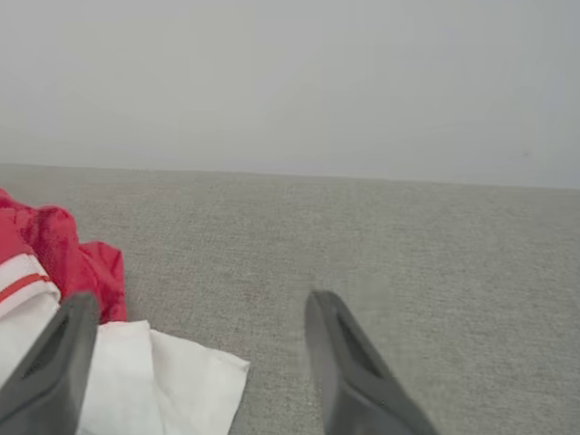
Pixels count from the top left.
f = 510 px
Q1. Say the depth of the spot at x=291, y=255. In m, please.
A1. It's roughly 0.311 m from the lens.

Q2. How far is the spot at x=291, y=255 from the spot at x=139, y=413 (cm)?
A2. 15.0 cm

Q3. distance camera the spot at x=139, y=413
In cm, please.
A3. Roughly 17.8 cm.

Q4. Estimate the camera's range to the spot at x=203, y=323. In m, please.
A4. I'd say 0.257 m.

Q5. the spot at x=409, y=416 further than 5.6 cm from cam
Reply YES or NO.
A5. YES

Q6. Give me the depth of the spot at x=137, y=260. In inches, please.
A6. Maybe 11.7 in.

